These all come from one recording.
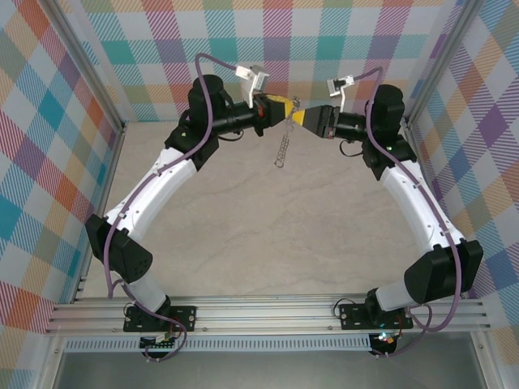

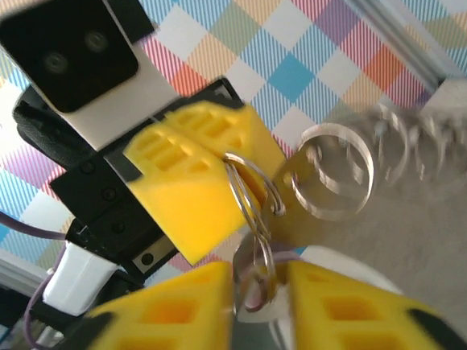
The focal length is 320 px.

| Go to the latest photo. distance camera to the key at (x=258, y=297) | 9cm |
